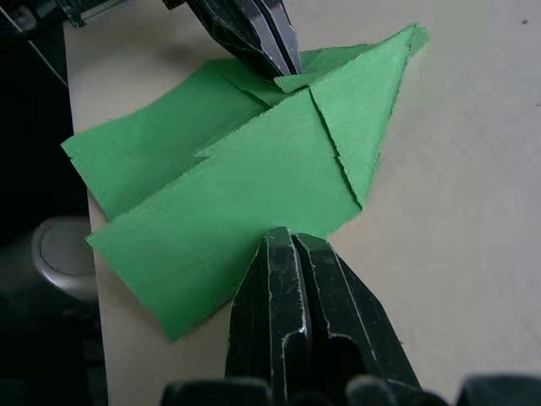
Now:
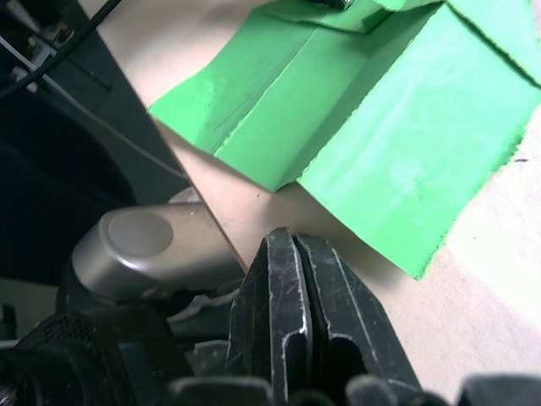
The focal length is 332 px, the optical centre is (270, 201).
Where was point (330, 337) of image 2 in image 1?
on the gripper
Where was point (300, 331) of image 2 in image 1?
on the gripper
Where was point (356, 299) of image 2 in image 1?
on the gripper
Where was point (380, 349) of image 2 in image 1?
on the gripper
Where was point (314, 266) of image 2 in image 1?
on the gripper
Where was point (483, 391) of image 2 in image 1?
on the gripper
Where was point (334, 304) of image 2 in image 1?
on the gripper
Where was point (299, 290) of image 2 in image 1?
on the gripper
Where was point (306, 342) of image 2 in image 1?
on the gripper
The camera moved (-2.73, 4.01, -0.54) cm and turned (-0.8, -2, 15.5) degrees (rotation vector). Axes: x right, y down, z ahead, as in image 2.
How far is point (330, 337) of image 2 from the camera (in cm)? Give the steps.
In image 1: it moves with the camera, so can't triangulate
Estimated depth ≈ 5.7 cm
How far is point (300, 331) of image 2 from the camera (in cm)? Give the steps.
In image 1: it moves with the camera, so can't triangulate
Estimated depth ≈ 5.7 cm
